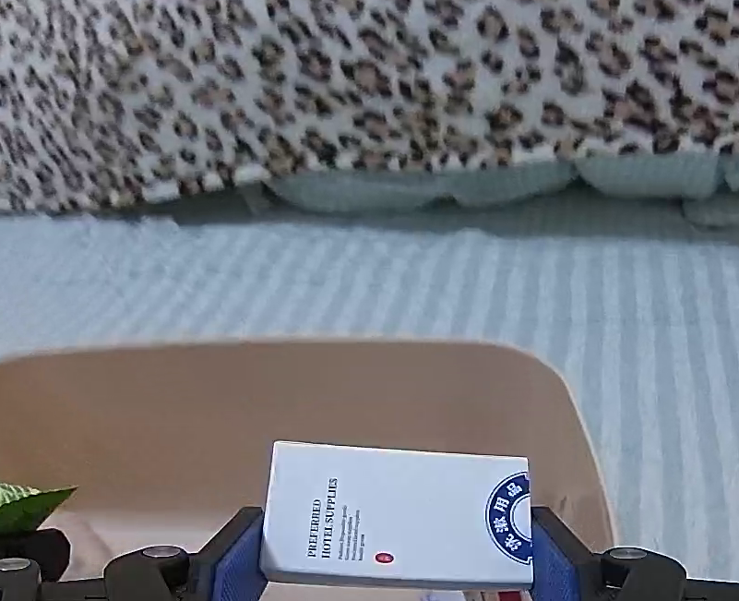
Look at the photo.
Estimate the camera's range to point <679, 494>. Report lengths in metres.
It's 0.340 m away.
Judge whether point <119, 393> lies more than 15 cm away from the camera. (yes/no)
yes
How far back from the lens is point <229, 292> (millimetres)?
Its depth is about 569 mm.
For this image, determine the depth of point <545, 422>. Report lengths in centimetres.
I'd estimate 27.6 cm.
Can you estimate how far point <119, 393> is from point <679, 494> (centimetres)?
Close to 30.1 cm.
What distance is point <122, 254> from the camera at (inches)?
Roughly 25.2 in from the viewpoint.
